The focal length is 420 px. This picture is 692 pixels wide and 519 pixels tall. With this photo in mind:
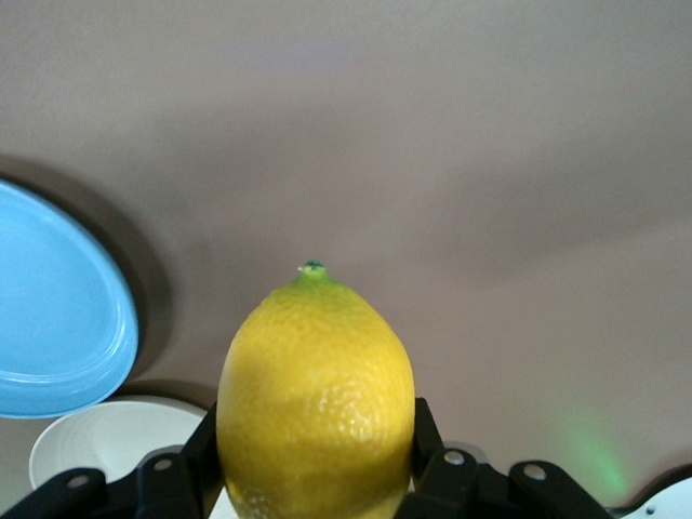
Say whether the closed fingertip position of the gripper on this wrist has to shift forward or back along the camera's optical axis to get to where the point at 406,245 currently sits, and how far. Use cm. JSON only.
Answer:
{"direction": "forward", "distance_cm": 12.1}

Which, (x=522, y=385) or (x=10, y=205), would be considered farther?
(x=522, y=385)

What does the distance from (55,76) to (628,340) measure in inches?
16.97

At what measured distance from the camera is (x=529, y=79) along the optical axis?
9.29 inches

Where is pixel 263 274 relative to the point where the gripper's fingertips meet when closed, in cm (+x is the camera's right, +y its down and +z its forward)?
(-4.9, -5.1, 12.9)

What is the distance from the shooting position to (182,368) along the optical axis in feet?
1.081

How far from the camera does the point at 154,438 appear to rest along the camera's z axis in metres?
0.354

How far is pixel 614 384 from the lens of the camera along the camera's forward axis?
351 mm

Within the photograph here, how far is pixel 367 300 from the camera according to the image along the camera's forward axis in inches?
11.96

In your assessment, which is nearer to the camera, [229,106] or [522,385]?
[229,106]

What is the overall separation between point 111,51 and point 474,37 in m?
0.197

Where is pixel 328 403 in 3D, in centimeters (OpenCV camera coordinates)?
(-0.5, 3.7, 10.8)

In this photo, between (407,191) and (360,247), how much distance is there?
0.159 ft

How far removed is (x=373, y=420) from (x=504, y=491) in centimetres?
3.7

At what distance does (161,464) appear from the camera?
11.0 centimetres

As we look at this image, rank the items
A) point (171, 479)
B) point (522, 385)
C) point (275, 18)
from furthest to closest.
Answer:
point (522, 385), point (275, 18), point (171, 479)

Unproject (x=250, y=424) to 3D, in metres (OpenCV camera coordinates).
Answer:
(-0.026, 0.043, 0.111)

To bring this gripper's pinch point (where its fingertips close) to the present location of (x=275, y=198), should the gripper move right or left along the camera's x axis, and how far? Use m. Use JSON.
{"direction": "left", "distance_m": 0.036}

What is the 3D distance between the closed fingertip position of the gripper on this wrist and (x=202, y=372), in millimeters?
200

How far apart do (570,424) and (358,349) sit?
1.124 feet

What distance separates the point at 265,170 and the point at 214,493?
7.24 inches

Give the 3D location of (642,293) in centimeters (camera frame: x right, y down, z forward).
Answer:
(21.9, 2.4, 30.9)

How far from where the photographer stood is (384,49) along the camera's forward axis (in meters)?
0.226

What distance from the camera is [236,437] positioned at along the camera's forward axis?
0.372 feet

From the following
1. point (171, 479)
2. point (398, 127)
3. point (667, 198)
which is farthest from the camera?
point (667, 198)

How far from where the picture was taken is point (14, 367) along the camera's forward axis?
319 mm

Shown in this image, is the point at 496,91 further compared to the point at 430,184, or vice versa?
the point at 430,184
